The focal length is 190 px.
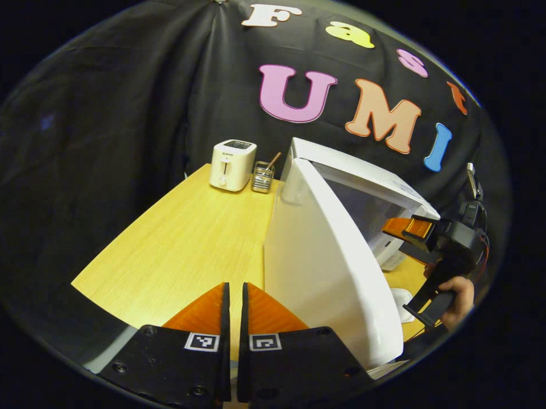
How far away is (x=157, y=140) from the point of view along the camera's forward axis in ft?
1.865

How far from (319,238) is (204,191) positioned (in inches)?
19.76

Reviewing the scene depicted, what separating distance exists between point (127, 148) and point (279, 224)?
1.698ft

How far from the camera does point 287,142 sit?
74.8 cm

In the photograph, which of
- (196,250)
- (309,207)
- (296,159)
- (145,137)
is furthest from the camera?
(145,137)

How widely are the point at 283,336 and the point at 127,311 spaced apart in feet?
0.961

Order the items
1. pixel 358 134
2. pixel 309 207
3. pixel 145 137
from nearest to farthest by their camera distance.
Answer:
pixel 309 207 < pixel 145 137 < pixel 358 134

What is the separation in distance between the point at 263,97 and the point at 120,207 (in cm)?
74.0

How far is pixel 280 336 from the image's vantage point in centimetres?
6.6

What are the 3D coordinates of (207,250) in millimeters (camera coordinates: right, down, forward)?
(-140, 114, 365)

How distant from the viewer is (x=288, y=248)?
241 mm

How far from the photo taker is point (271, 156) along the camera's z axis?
798 mm

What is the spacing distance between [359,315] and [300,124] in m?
0.764

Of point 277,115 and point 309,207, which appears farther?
point 277,115

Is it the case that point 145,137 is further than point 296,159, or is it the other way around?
point 145,137

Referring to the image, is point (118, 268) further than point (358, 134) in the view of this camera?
No

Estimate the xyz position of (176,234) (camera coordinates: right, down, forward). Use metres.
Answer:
(-0.222, 0.081, 0.372)

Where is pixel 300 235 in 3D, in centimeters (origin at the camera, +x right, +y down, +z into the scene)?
(3.3, 4.1, 21.0)

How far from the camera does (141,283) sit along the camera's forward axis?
23.3 centimetres

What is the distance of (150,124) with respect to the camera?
1.571ft

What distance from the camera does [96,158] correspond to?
29.4 cm

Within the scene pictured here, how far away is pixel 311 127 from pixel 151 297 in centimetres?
80.9

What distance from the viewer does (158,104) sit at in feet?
1.566
